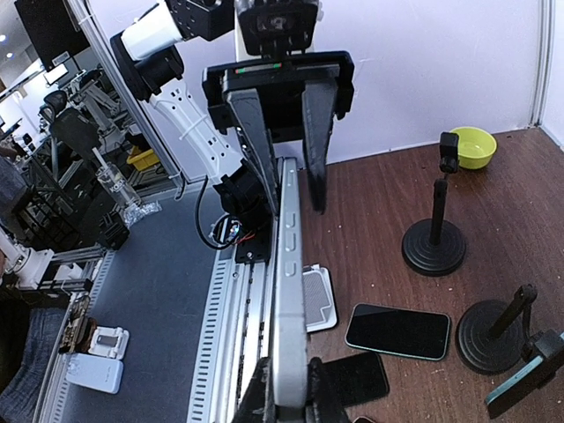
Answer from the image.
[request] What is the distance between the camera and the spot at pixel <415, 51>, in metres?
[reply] 0.548m
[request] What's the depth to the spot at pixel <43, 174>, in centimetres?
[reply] 248.7cm
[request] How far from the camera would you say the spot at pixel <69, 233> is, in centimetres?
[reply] 249.1cm
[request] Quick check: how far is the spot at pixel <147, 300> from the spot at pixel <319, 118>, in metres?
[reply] 0.562m
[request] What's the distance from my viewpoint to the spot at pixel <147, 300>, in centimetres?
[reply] 56.7cm
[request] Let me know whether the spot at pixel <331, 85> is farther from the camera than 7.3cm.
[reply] yes
